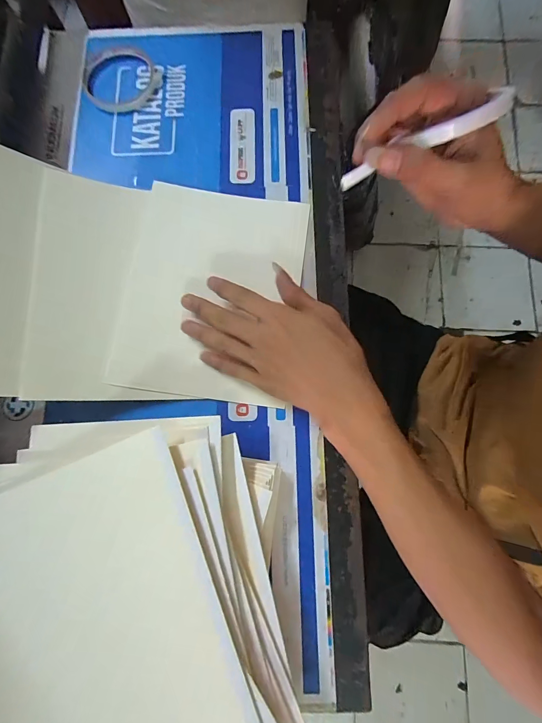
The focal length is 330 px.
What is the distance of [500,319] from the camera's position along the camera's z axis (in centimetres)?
108.6

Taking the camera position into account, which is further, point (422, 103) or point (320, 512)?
point (320, 512)

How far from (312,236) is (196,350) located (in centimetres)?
16.5

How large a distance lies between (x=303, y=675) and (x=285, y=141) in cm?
50.2

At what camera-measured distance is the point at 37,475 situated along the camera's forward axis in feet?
0.841

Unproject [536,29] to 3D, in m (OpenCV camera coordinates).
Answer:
(1.155, -1.448, 1.427)

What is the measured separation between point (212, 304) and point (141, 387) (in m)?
0.099

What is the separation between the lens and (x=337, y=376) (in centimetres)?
24.6

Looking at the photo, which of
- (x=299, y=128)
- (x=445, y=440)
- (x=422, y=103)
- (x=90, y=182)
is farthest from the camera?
(x=445, y=440)

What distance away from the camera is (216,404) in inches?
11.90

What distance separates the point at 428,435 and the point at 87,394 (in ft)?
1.323

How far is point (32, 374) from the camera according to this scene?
277mm

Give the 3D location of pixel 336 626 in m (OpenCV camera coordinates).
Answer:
(0.054, 0.218, 0.270)

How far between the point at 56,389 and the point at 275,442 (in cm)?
19.3

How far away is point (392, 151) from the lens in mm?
221

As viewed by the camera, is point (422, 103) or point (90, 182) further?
point (90, 182)

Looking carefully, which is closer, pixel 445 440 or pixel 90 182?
pixel 90 182

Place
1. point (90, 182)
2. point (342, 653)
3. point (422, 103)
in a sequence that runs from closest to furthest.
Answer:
point (422, 103), point (342, 653), point (90, 182)

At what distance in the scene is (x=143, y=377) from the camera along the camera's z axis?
30.2 centimetres

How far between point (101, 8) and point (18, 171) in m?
0.892

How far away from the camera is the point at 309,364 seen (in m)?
0.249

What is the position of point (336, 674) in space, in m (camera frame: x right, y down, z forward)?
(0.053, 0.252, 0.264)

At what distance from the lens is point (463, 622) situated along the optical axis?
0.241 metres
